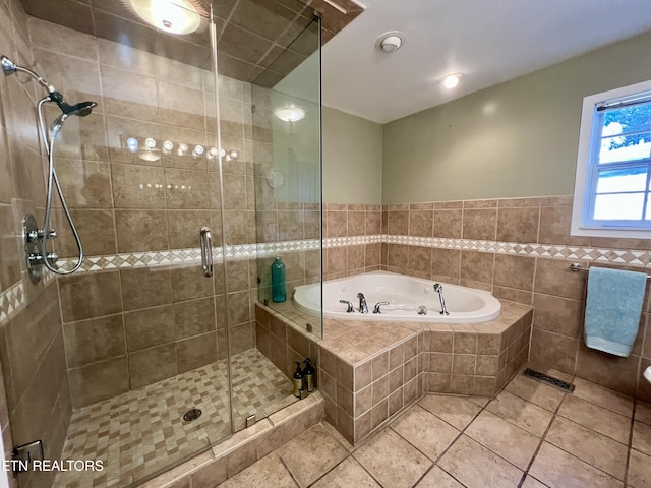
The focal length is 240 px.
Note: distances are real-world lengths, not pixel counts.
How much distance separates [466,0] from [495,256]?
5.94 ft

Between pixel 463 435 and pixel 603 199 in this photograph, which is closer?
pixel 463 435

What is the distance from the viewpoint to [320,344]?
59.2 inches

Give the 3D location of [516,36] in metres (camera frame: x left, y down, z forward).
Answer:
(-1.18, -1.28, 1.50)

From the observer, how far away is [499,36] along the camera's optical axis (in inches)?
59.0

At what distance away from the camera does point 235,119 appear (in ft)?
6.43

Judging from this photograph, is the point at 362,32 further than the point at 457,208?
No

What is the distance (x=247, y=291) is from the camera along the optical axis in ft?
7.06

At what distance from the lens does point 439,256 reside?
2.52 m

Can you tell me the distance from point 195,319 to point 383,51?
238cm

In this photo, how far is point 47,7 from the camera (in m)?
1.26

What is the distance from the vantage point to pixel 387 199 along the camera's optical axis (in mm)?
2959

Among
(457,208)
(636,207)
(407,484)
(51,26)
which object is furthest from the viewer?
(457,208)

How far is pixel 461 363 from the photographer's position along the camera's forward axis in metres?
1.63

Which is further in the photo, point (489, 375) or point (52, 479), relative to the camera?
point (489, 375)

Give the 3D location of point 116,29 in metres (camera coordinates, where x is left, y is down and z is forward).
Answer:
(1.23, -1.26, 1.43)

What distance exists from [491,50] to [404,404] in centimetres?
240

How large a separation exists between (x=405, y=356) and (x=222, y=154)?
1.97m

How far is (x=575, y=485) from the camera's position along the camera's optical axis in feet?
3.59

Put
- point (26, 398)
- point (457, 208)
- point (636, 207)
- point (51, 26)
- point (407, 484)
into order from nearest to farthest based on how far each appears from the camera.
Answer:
point (26, 398) → point (407, 484) → point (51, 26) → point (636, 207) → point (457, 208)

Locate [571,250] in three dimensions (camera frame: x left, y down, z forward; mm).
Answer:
(-1806, 49, 1788)

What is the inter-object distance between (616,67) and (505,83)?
0.62 meters

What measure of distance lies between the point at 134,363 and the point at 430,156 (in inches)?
122
